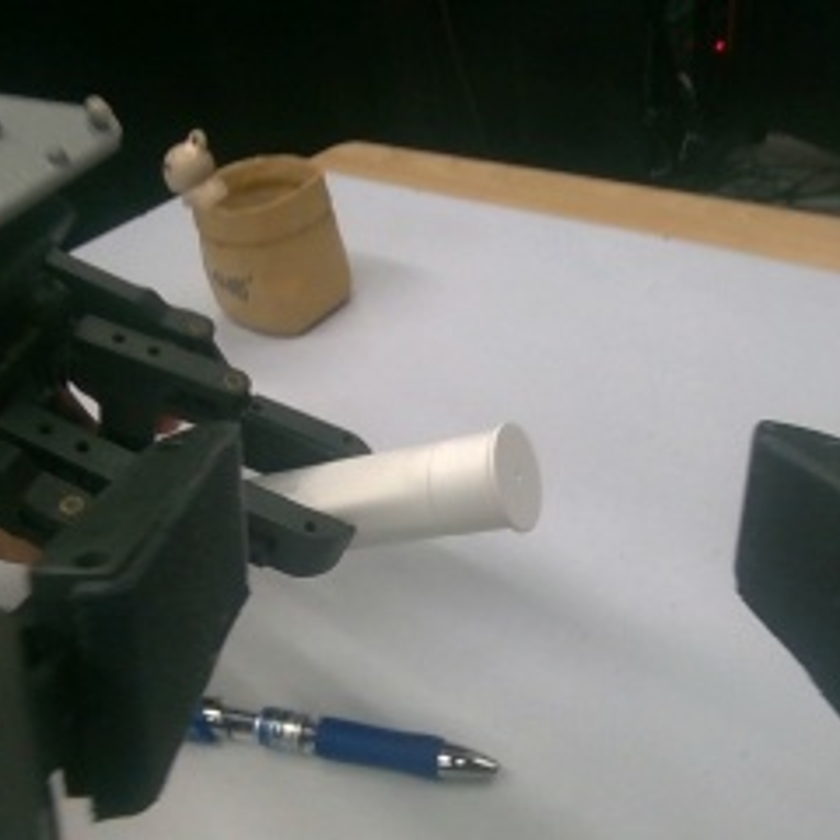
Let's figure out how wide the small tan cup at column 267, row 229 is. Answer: Roughly 7.5cm.
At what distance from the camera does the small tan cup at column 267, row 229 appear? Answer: Roughly 38.8cm.
